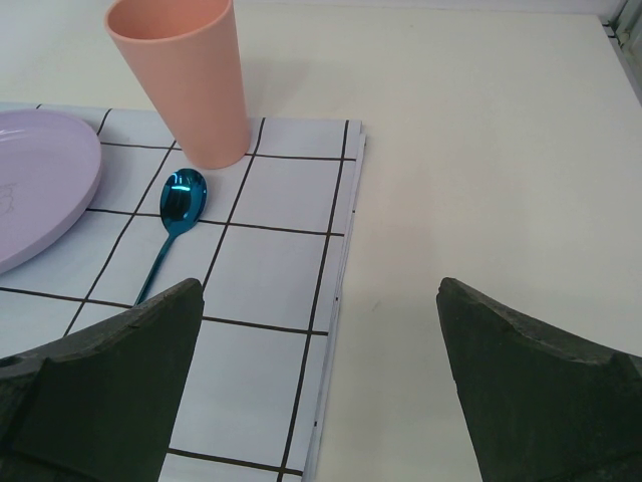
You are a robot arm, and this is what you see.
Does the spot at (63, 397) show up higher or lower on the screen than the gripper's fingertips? The spot at (63, 397) is lower in the picture.
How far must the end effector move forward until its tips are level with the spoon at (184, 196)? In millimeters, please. It's 141 mm.
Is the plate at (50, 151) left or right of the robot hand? Left, I think.
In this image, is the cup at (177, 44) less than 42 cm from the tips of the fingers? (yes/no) Yes
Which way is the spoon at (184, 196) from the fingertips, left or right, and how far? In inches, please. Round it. Just about 4 in to the left.
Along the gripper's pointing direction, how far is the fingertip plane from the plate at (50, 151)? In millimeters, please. I'd say 221 mm.
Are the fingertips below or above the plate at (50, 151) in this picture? The fingertips appear below the plate at (50, 151) in the picture.
